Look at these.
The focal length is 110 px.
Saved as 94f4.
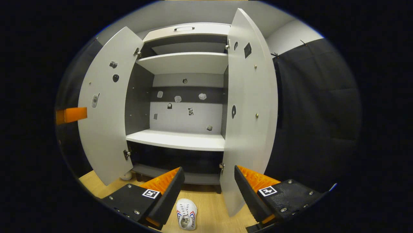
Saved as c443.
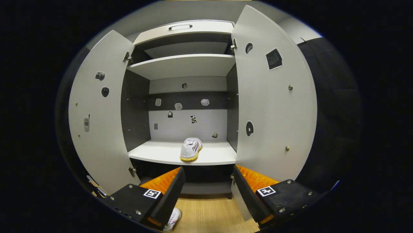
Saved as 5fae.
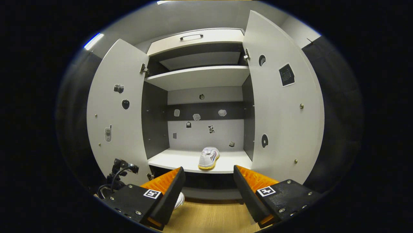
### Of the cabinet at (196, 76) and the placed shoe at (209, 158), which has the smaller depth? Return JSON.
{"estimate": "placed shoe"}

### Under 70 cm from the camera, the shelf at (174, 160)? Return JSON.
{"estimate": true}

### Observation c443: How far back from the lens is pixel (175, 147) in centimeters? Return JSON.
{"estimate_cm": 49.8}

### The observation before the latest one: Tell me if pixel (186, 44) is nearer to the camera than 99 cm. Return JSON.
{"estimate": true}

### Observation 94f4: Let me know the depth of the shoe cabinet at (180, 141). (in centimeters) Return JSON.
{"estimate_cm": 44.8}

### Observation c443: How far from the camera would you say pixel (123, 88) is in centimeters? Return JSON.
{"estimate_cm": 32.9}

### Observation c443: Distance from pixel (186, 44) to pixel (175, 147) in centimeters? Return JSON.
{"estimate_cm": 65.6}

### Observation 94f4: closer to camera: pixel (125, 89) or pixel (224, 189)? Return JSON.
{"estimate": "pixel (224, 189)"}

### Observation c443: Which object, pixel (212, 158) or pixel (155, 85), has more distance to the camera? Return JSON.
{"estimate": "pixel (155, 85)"}

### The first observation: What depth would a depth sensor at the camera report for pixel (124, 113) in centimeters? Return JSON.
{"estimate_cm": 37.4}

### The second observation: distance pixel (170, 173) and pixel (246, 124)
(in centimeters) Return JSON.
{"estimate_cm": 23.9}

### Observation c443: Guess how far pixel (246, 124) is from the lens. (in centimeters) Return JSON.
{"estimate_cm": 27.6}

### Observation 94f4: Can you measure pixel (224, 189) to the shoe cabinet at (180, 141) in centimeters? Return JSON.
{"estimate_cm": 30.4}

